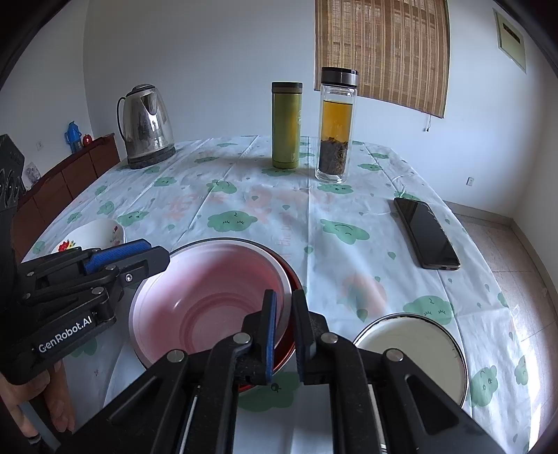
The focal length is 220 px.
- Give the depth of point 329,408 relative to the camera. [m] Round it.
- 0.13 meters.
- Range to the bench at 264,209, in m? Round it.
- 0.32 meters.
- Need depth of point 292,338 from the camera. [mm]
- 114 millimeters.
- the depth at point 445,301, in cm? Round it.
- 19 centimeters.
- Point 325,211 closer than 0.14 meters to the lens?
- No.
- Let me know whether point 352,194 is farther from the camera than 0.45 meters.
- No.
